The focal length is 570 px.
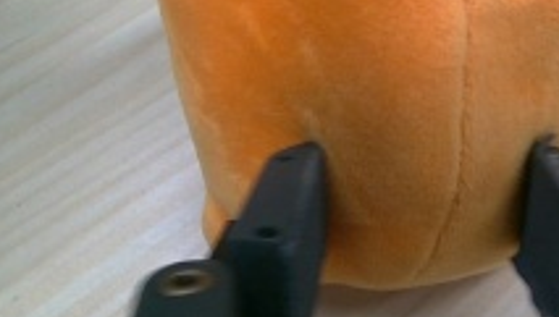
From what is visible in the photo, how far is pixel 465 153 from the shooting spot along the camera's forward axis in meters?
0.091

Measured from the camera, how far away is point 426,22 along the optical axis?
0.093 meters

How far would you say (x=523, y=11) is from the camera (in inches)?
3.64

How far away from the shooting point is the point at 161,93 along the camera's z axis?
191mm

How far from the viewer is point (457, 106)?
0.323ft

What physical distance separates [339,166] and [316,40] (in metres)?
0.024

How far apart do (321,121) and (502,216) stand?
1.45 inches

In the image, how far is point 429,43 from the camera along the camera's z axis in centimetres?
9.4

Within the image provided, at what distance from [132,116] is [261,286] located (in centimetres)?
12.3

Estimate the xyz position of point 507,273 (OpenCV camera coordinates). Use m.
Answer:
(0.061, 0.031, 0.145)

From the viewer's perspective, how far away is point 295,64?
97 millimetres

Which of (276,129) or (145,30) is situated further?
(145,30)

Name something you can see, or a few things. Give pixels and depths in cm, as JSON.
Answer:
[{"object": "orange plush", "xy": [439, 45], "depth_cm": 9.4}]

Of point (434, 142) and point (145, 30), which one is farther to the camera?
point (145, 30)

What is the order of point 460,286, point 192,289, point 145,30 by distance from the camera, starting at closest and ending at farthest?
point 192,289 < point 460,286 < point 145,30

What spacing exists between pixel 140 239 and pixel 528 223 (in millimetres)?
106

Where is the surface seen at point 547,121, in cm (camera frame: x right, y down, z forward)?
(4.5, -0.6, 8.9)

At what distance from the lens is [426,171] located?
9.1cm
